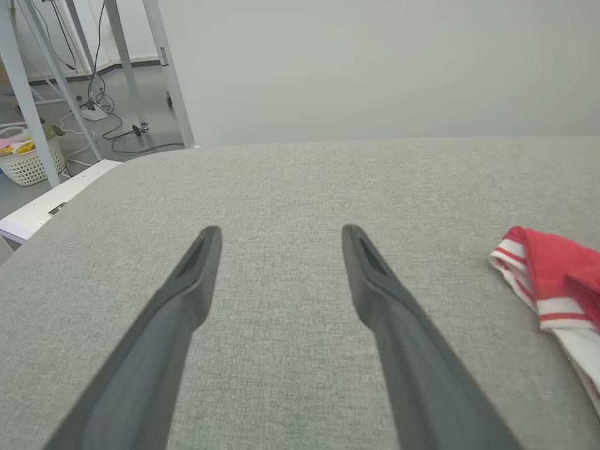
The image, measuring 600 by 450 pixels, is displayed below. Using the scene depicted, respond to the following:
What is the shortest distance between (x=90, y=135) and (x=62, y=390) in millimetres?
1321

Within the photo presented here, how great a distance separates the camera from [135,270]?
240 millimetres

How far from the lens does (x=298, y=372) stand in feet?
0.581

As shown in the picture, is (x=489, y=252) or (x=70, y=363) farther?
(x=489, y=252)

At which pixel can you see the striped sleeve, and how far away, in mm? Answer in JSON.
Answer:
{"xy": [565, 310], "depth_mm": 183}

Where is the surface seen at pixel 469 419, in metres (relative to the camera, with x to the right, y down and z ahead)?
(0.029, 0.034, 0.055)

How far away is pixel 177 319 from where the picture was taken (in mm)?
70

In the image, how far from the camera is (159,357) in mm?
62

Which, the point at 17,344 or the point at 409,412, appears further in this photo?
the point at 17,344

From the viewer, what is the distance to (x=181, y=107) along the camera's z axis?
650mm

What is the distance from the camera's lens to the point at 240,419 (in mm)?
162

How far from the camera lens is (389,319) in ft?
0.245

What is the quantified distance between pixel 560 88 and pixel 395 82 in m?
0.275

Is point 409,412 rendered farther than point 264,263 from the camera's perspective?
No

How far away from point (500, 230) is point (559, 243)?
0.172ft

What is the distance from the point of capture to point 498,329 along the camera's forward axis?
0.191 metres

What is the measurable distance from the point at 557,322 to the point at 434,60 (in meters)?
0.501

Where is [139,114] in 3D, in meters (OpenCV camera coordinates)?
(-0.815, -0.567, 1.453)
